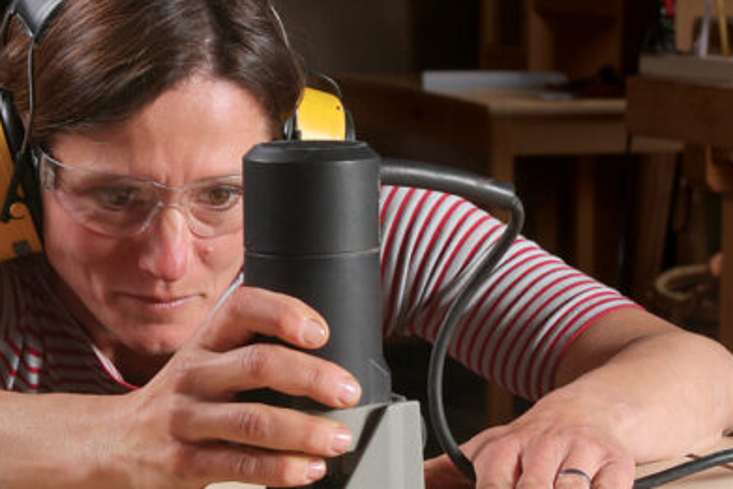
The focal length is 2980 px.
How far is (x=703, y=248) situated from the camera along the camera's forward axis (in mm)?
8257

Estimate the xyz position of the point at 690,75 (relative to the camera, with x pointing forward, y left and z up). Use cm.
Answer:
(449, -49, 25)

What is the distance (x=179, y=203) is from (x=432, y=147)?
529 centimetres

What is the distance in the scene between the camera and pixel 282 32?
2.39 m

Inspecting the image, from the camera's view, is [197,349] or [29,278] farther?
[29,278]

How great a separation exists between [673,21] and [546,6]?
1.59 m

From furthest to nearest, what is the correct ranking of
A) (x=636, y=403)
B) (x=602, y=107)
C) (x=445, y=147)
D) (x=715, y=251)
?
1. (x=715, y=251)
2. (x=445, y=147)
3. (x=602, y=107)
4. (x=636, y=403)

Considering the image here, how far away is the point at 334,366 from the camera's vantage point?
1.62m

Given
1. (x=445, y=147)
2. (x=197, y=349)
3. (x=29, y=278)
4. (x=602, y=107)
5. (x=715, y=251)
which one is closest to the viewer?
(x=197, y=349)

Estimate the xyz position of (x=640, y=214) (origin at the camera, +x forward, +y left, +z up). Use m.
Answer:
(7.56, -0.70, 0.08)

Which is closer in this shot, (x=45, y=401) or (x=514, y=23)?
(x=45, y=401)

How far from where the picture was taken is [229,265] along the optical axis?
222 centimetres

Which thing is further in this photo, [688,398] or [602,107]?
[602,107]

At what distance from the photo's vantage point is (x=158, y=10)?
2.25 metres

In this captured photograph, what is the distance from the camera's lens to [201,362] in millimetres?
1675

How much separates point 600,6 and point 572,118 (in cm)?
89

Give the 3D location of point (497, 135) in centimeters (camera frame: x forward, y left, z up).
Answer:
(602, -27, 22)

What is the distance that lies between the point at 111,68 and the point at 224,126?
0.09 meters

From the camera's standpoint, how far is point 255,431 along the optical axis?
1.62m

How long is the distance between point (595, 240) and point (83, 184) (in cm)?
531

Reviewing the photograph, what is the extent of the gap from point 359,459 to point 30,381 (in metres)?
0.91

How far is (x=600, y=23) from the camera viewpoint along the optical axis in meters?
7.15

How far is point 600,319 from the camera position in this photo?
2.46 metres
